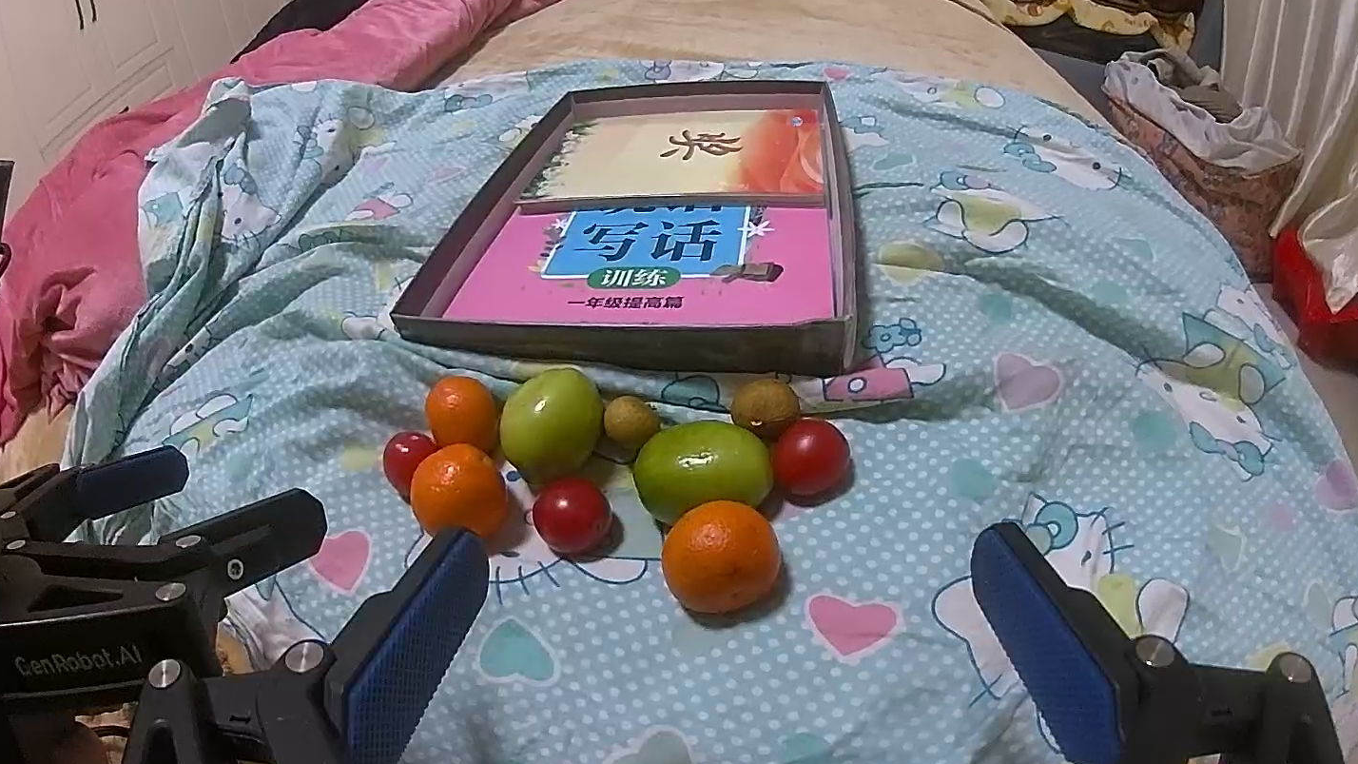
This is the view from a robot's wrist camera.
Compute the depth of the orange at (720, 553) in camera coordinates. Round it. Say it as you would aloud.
eighteen centimetres
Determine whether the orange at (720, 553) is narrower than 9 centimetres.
yes
